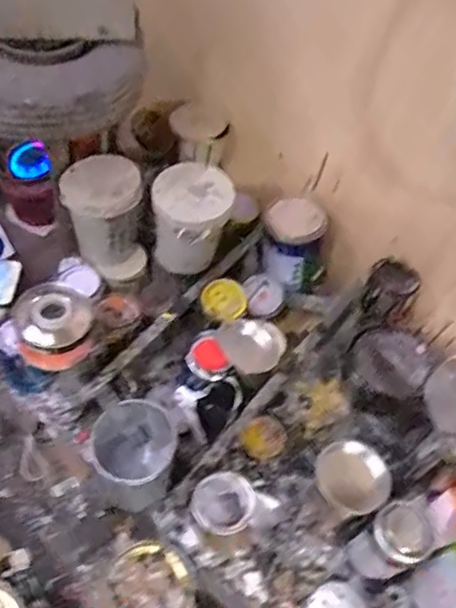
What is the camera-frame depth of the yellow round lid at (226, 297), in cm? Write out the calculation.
Opposite edges: (199, 300), (247, 300)
True size across the view ≈ 7.2 cm
Size in pixels = 247 - 199 = 48 px
Focal length ≈ 610 px
Depth = focal length · true size / size in pixels = 610 · 7.2 / 48 = 91.5 cm
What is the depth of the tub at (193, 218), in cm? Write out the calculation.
Opposite edges: (192, 161), (192, 275)
True size across the view ≈ 16.5 cm
Size in pixels = 275 - 161 = 114 px
Depth = focal length · true size / size in pixels = 610 · 16.5 / 114 = 88.3 cm
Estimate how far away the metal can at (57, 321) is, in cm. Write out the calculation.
Opposite edges: (52, 281), (52, 372)
True size across the view ≈ 12.3 cm
Size in pixels = 372 - 281 = 91 px
Depth = focal length · true size / size in pixels = 610 · 12.3 / 91 = 82.5 cm
